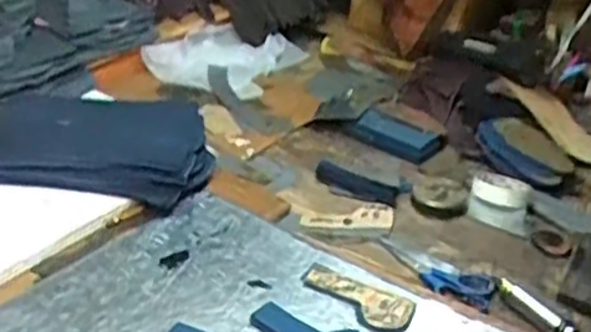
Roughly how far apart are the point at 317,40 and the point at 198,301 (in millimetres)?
776

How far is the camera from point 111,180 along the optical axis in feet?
3.067

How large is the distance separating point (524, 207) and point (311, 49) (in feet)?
1.941

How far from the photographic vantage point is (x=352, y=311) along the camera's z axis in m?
0.786

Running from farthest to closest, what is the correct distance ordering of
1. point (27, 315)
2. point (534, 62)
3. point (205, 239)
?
point (534, 62) > point (205, 239) > point (27, 315)

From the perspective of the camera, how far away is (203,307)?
0.793 m

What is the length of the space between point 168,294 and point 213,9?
2.294 ft

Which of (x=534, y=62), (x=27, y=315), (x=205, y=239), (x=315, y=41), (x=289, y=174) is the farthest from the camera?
(x=315, y=41)

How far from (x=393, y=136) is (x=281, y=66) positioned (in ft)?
1.066

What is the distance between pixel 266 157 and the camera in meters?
1.120

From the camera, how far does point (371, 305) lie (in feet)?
2.584

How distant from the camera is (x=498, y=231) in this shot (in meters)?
0.973

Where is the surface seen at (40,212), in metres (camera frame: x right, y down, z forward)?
(-0.308, 0.056, 0.905)

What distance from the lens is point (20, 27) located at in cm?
111.9

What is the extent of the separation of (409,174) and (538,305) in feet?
1.010

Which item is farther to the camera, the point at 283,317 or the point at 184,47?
the point at 184,47

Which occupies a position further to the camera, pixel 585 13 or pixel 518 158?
pixel 585 13

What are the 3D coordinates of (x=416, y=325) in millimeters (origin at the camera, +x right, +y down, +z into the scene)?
(130, 171, 771)

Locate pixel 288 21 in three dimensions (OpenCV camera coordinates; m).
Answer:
(-0.013, -0.278, 1.427)

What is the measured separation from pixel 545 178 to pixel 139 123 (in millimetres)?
604

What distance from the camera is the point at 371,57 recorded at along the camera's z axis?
143.9 cm

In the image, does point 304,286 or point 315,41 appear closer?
point 304,286

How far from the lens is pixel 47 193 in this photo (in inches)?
36.44
